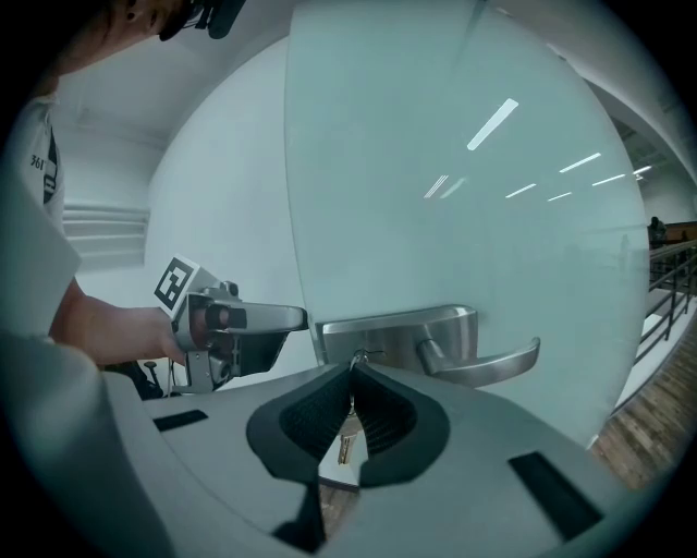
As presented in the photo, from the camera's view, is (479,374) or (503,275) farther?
(503,275)

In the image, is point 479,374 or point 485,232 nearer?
point 479,374

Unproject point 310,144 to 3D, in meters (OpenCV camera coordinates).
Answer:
(-0.050, -0.167, 0.168)

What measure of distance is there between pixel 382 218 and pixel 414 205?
0.036 meters

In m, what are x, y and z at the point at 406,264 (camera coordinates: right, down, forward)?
(0.056, -0.015, 0.161)

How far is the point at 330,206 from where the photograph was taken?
0.169 metres

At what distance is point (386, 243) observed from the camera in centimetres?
16.3

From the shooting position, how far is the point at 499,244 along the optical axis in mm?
143

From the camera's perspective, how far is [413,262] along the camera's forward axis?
0.160 m

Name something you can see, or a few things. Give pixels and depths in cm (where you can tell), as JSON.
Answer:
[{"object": "brass key", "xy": [347, 441]}, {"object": "brushed metal lock plate", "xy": [402, 331], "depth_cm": 14.9}, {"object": "lever handle", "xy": [489, 366], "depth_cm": 9.0}]

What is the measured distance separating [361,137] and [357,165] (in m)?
0.040

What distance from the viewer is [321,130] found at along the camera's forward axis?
0.539ft

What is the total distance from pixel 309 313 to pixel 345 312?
0.041m

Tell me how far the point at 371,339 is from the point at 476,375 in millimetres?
95

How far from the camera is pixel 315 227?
17.3 cm

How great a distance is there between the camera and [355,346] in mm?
157

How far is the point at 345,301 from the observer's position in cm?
17.5
